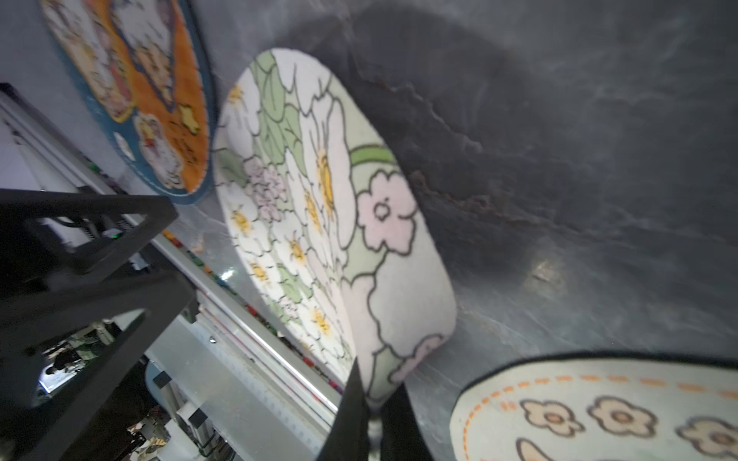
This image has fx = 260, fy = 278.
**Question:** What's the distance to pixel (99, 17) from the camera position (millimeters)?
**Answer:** roughly 136 mm

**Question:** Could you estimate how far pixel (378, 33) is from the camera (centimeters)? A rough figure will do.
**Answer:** roughly 8 cm

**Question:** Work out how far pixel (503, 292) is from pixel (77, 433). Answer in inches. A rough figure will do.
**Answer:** roughly 6 in

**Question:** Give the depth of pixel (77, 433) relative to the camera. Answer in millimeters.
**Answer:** roughly 93 mm

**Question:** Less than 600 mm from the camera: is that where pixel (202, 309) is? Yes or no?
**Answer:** yes

